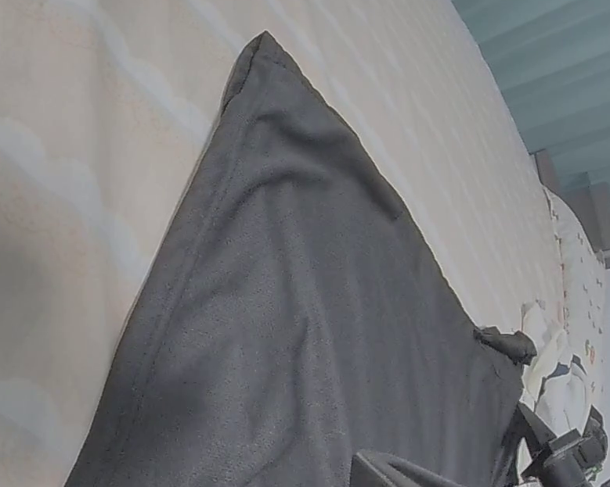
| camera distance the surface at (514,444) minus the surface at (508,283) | -5.5 inches |
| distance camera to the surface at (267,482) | 7.0 inches |
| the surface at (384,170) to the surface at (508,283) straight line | 16.8 inches |
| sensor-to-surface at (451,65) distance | 28.6 inches |
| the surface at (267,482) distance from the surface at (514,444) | 19.4 inches |
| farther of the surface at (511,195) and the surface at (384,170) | the surface at (511,195) |
